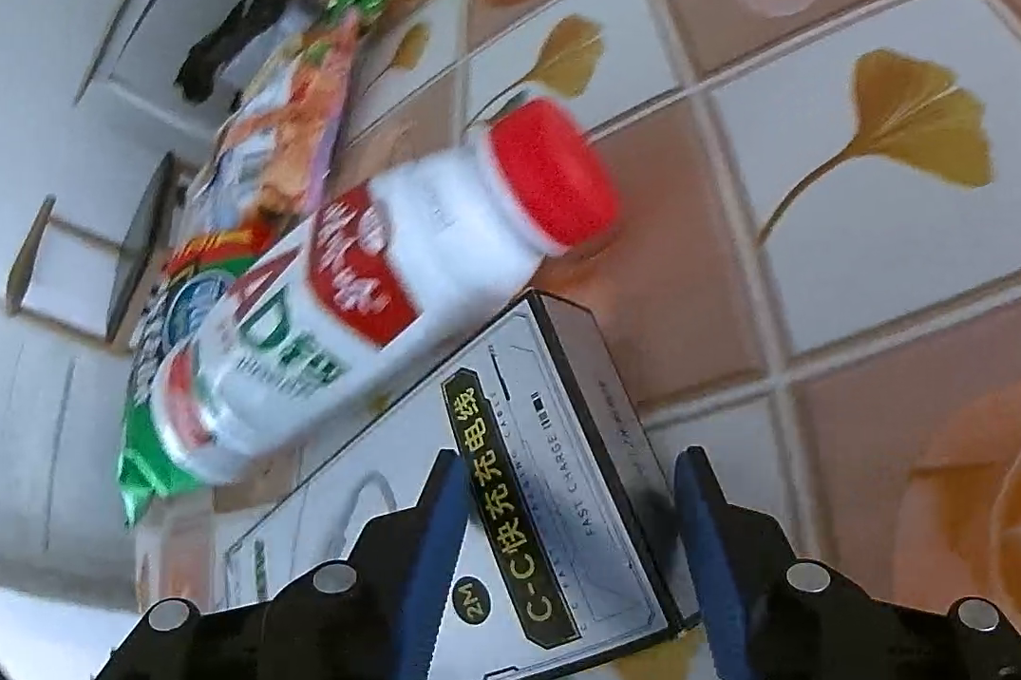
[request] I'm trying to tell which is farther from the camera, the red cap or the box. Format: JSON
[reply] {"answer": "red cap"}
[request] What is the true length of the red cap, not its size in pixels? Measure in millimeters. Format: JSON
[reply] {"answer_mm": 39}
